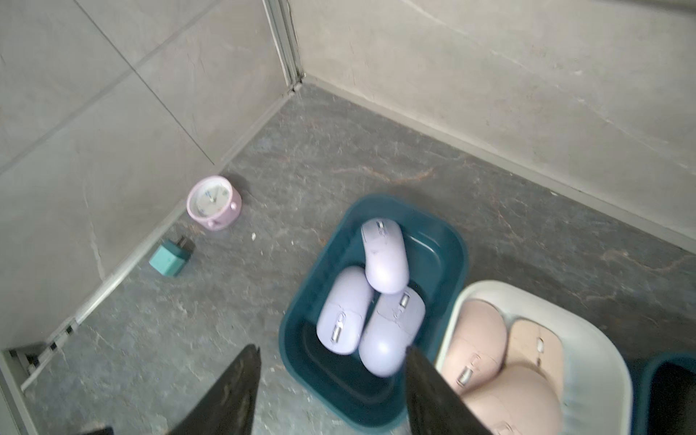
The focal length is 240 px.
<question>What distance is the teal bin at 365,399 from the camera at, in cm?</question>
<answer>30.0 centimeters.</answer>
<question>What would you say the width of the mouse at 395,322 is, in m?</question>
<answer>0.056 meters.</answer>
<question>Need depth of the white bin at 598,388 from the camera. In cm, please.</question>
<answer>25.1 centimeters.</answer>
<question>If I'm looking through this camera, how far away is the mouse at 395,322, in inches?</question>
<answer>11.8 inches.</answer>
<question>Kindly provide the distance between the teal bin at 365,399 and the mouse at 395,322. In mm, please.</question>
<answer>95 millimeters.</answer>
